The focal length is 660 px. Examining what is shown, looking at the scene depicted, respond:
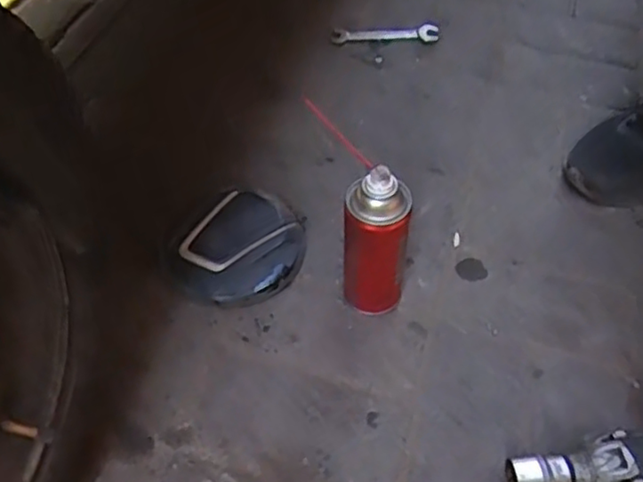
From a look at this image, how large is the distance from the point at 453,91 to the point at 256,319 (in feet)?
1.453

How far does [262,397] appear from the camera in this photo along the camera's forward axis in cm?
61.0

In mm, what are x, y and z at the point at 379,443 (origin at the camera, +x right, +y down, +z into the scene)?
(51, 179, 582)

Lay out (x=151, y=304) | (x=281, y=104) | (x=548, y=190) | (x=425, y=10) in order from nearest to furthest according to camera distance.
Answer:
(x=151, y=304), (x=548, y=190), (x=281, y=104), (x=425, y=10)

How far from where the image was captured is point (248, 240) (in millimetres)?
685

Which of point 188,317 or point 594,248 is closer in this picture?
point 188,317

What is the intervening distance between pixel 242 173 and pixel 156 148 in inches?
4.41

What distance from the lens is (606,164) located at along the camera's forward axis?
0.760 meters

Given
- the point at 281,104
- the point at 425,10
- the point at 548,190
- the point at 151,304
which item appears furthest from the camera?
the point at 425,10

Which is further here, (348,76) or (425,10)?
(425,10)

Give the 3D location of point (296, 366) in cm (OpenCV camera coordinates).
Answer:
(-2.4, 12.0, 62.9)

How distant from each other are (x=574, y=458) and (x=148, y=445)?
36.1 cm

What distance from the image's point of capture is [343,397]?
60.6cm

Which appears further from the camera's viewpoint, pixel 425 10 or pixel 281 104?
pixel 425 10

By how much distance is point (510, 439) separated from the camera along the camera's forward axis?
23.07 inches

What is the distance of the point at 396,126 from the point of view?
84.2 centimetres

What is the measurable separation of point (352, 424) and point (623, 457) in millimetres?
224

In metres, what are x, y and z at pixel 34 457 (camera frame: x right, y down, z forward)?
(-0.197, 0.149, 0.454)

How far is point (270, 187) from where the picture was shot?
30.02 inches

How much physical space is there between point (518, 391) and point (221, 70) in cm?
56.4

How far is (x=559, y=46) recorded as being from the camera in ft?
3.100

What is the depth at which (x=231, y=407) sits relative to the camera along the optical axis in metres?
0.605

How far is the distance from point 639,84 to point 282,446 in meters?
0.721
